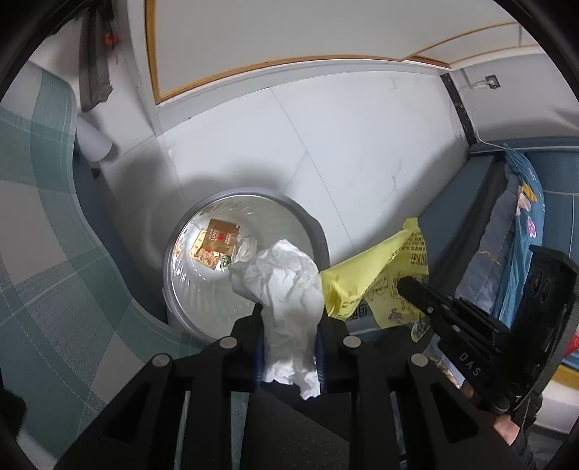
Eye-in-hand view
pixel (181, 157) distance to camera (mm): 408
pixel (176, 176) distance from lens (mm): 410
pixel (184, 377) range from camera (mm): 61
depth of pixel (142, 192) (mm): 382
